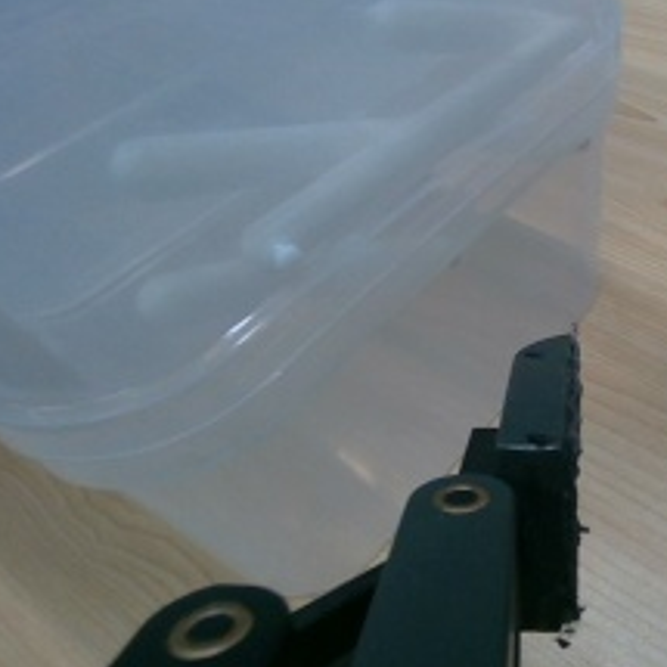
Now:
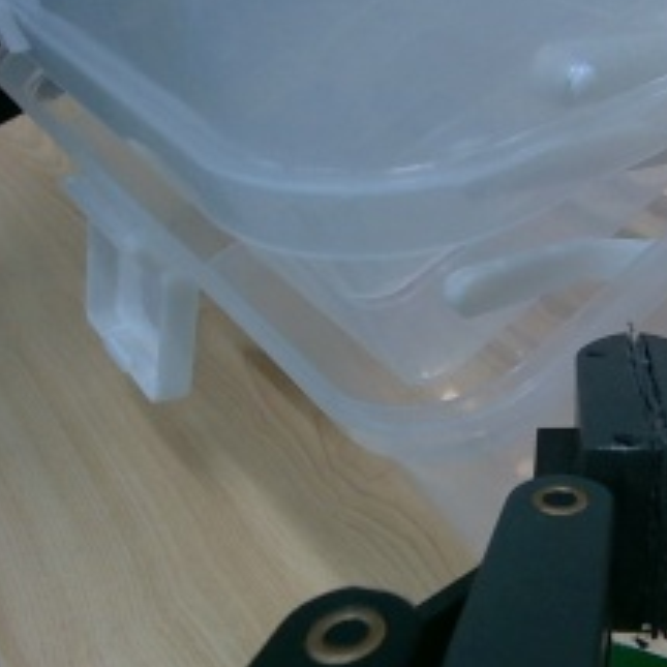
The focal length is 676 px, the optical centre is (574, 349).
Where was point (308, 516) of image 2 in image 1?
[58, 560]
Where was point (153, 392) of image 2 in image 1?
out of view
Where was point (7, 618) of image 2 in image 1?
out of view
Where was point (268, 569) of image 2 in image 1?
[2, 627]
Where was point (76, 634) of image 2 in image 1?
out of view
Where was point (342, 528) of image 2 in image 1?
[99, 570]
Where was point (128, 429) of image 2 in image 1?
out of view
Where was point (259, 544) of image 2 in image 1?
out of view
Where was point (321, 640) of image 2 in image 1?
on the gripper
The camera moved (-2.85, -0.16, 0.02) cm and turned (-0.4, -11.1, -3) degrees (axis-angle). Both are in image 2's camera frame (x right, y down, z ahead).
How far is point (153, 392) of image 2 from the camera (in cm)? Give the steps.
Same point in image 1: out of view, so can't triangulate
Depth by eye ≈ 21.5 cm
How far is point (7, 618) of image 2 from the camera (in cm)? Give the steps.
Same point in image 1: out of view, so can't triangulate
Depth by eye ≈ 23.6 cm
